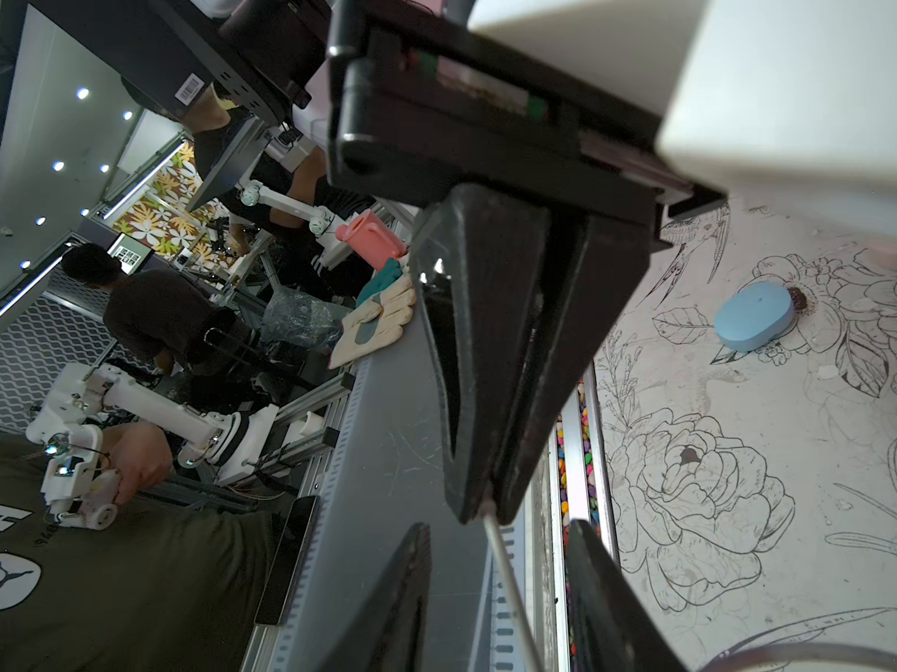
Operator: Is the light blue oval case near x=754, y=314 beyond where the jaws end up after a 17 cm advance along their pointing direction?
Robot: yep
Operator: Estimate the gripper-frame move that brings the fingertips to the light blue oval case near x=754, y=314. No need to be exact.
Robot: Measured from the fingertips in the gripper's own frame, the light blue oval case near x=754, y=314 lies 21 cm right, 4 cm down and 22 cm forward.
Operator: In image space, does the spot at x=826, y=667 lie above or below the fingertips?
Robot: The spot at x=826, y=667 appears below the fingertips in the picture.
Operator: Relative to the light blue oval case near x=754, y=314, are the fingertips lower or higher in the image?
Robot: The fingertips are lower in the image.
